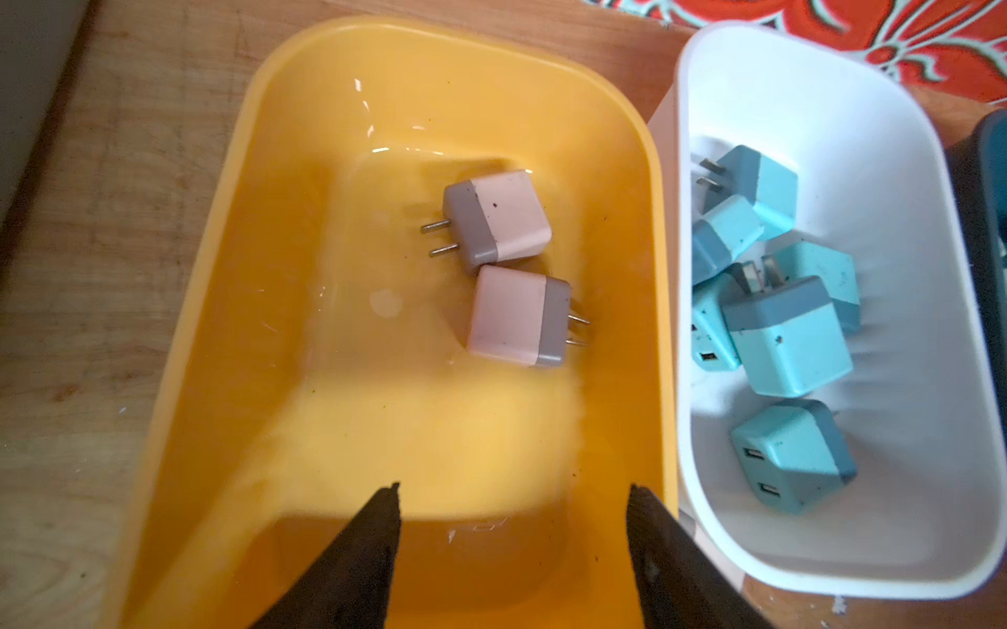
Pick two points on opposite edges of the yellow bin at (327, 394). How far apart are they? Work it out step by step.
Actual size ≈ 16.6 cm
Edge pixels: (178, 323), (671, 323)
Apparent size = 671 - 178 = 493 px
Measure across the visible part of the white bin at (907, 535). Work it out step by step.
Actual size ≈ 24.6 cm
Edge pixels: (805, 42), (855, 595)
Apparent size = √((855 - 805)² + (595 - 42)²) = 555 px
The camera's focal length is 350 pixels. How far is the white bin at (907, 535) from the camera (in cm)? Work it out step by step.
Distance from the camera = focal length · actual size / apparent size = 350 · 24.6 / 555 = 15.5 cm
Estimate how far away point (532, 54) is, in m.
0.154
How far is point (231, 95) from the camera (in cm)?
19.1
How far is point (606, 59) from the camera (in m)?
0.248
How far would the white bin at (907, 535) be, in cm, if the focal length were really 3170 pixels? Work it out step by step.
Distance from the camera = focal length · actual size / apparent size = 3170 · 24.6 / 555 = 140.5 cm
